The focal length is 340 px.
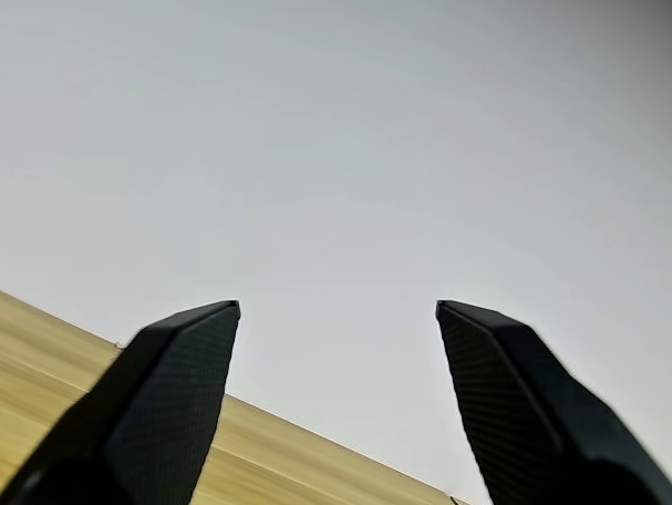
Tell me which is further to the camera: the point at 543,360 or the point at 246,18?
the point at 246,18

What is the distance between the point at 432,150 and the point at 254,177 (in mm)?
380

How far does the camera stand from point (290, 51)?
0.719 meters

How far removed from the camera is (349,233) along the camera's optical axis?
720mm

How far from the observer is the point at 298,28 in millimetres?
720

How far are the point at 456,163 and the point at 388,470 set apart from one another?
0.685 m

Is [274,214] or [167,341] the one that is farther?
[274,214]

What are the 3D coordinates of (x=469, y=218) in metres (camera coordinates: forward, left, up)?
(0.731, -0.290, 0.072)

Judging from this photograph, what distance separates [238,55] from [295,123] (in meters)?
0.171

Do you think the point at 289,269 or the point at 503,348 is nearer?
the point at 503,348

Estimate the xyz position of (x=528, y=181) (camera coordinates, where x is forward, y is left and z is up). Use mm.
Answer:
(737, -417, 153)

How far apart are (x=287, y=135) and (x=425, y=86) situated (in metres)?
0.306

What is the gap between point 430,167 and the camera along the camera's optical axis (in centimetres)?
72.8

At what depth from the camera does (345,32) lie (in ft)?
2.369

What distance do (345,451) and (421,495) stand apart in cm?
17.7

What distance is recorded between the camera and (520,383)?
5.9cm

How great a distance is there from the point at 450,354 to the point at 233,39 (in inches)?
31.87

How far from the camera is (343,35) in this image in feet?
2.370

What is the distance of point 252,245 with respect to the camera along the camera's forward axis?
2.348 feet

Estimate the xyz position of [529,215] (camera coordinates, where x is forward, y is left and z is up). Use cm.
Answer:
(73.7, -42.2, 8.0)

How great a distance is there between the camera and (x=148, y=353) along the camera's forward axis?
64 millimetres
